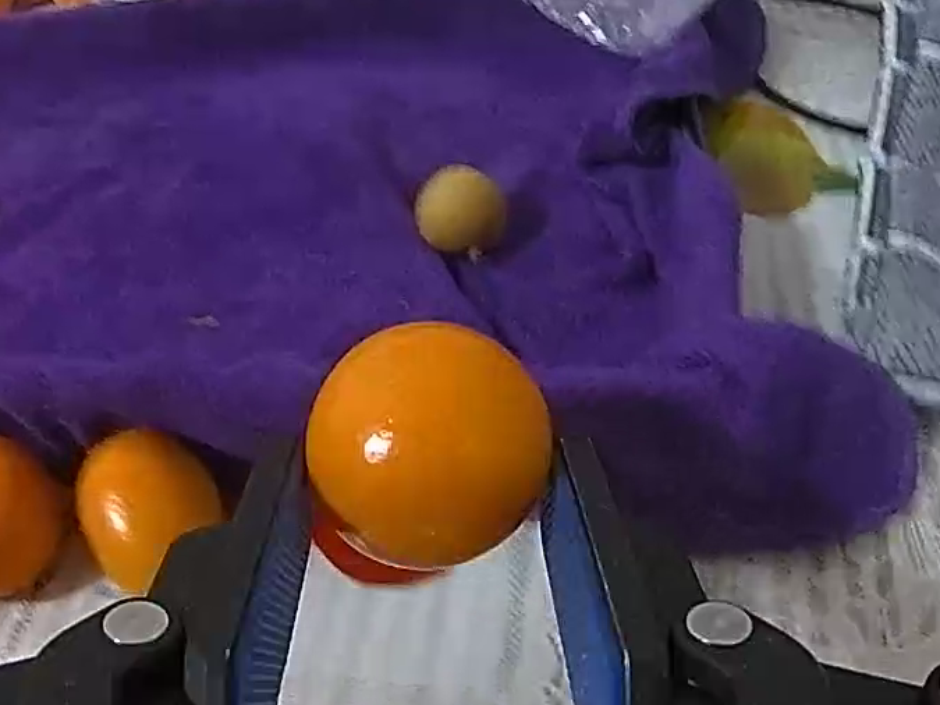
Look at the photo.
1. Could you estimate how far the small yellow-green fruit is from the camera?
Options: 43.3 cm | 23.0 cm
23.0 cm
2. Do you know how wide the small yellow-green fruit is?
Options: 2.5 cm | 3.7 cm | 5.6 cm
2.5 cm
